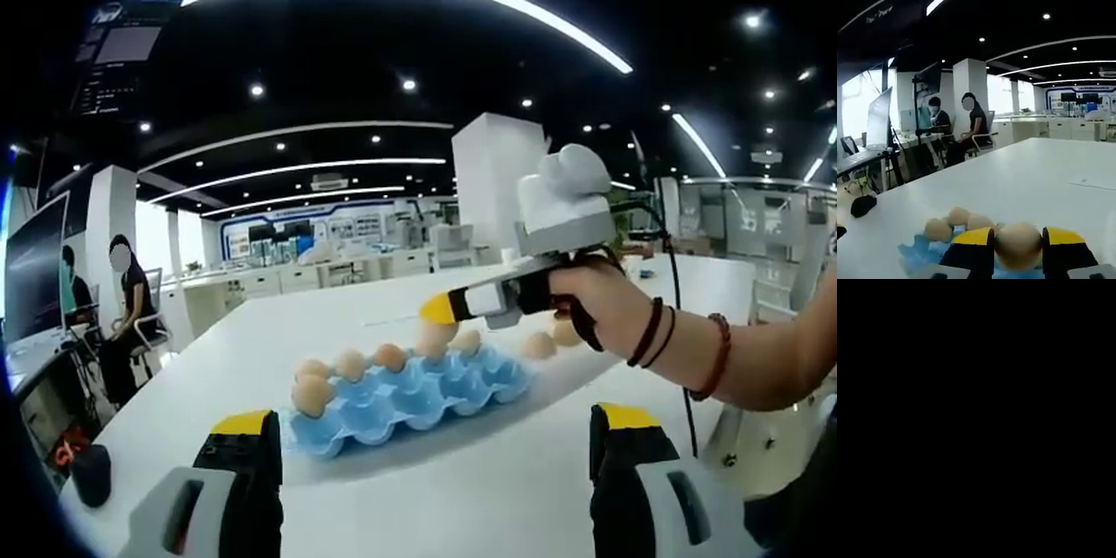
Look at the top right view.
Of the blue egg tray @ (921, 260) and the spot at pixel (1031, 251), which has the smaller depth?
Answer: The spot at pixel (1031, 251).
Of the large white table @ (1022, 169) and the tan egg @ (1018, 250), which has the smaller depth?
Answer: The tan egg.
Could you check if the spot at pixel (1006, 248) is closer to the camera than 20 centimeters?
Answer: Yes.
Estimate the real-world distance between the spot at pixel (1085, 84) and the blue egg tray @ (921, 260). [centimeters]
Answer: 689.3 centimeters.
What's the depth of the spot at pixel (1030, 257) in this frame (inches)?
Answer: 3.2 inches.
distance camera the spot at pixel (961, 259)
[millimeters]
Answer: 64 millimeters.
